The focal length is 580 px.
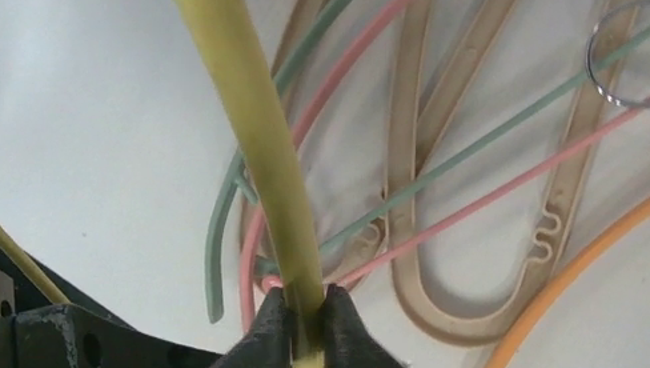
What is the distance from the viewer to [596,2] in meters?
0.293

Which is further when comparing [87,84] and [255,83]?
[87,84]

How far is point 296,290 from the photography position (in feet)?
0.406

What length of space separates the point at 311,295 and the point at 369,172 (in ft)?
0.633

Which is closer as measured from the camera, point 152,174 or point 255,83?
point 255,83

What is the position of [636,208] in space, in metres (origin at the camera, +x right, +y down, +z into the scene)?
(0.147, 0.012, 0.272)

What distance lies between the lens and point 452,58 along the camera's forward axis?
30.7 centimetres

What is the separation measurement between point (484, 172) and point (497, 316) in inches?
2.88

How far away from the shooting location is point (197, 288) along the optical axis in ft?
1.086

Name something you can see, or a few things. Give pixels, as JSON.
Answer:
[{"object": "yellow hanger", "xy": [233, 58]}, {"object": "pale green hanger", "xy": [216, 264]}]

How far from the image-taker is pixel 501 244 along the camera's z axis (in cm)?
29.0

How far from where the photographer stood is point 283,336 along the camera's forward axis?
103mm

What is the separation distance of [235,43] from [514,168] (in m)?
0.231

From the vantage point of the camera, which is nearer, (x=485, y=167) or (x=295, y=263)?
(x=295, y=263)

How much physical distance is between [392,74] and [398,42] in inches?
0.65

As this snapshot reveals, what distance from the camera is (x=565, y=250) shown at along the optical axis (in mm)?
282

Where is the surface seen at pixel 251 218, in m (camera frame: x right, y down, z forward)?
(-0.041, 0.019, 0.317)

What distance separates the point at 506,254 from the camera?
0.289 metres
